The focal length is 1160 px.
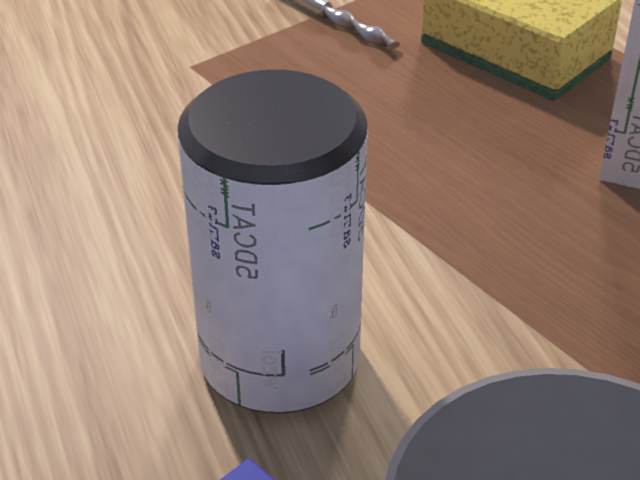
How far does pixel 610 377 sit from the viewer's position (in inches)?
16.60

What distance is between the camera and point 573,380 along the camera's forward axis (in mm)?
423

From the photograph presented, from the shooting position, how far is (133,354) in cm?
48.2

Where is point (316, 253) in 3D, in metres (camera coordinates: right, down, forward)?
(-0.001, 0.005, 0.403)

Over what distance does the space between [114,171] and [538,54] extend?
230mm

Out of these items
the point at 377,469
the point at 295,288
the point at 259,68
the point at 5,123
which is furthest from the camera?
the point at 259,68

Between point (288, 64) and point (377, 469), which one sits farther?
point (288, 64)

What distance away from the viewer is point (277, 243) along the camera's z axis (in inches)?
15.55

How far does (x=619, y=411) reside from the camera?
422mm

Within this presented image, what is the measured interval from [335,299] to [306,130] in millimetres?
67

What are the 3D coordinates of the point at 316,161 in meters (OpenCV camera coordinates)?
(-0.001, -0.026, 0.381)

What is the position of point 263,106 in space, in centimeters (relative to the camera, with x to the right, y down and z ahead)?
(-2.0, -4.7, 40.4)

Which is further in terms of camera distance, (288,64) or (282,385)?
(288,64)

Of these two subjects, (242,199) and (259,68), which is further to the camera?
(259,68)

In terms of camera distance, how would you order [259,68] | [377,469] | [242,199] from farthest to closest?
1. [259,68]
2. [377,469]
3. [242,199]

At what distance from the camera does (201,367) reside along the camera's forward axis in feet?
1.537

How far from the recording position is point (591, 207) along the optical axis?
0.555 metres

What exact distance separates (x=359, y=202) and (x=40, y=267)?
0.182 m

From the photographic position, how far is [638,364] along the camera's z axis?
47.7 cm

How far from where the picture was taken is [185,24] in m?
0.685

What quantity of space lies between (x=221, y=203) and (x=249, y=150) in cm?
2.1

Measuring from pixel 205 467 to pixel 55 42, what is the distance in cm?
32.5

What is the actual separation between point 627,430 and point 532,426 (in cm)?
3.4
